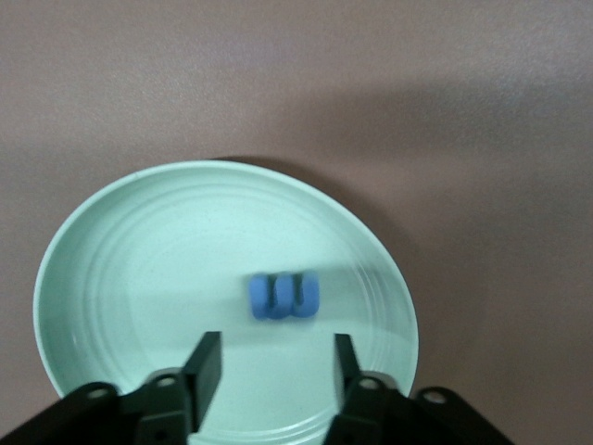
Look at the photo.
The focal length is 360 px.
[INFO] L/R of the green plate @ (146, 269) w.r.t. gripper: Left.
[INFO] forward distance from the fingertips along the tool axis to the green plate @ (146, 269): 38 mm.
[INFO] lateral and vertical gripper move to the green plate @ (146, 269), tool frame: Left: 75 mm, up: 35 mm.
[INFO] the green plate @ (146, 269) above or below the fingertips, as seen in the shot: Above.
